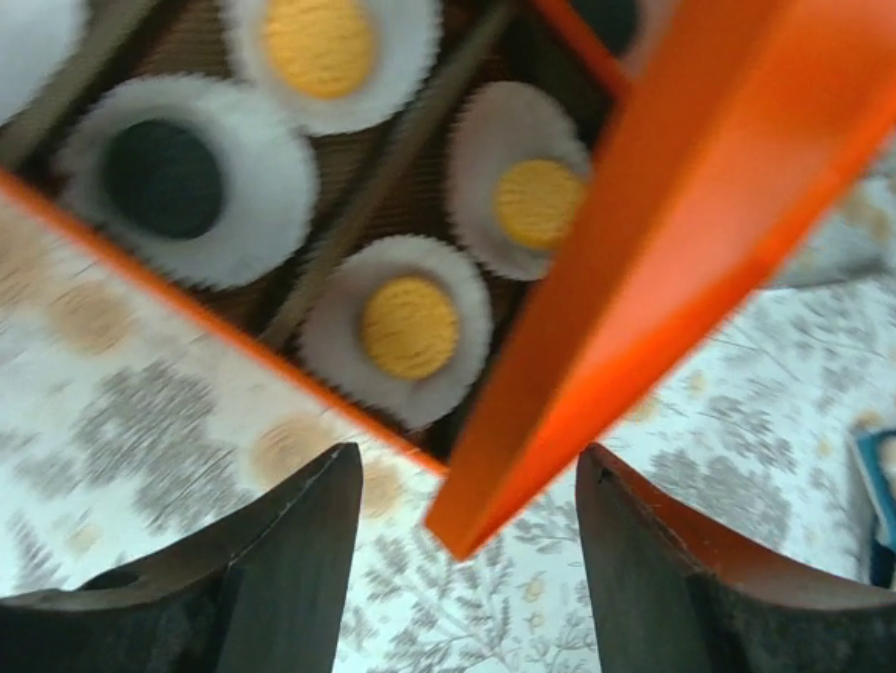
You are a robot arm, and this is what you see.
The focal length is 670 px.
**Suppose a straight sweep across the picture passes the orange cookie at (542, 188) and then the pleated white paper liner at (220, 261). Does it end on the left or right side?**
left

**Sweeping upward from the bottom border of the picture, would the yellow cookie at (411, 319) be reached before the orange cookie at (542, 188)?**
yes

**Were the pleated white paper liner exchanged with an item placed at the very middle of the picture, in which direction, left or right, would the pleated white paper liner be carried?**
right

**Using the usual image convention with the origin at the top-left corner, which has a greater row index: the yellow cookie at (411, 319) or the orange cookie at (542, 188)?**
the yellow cookie

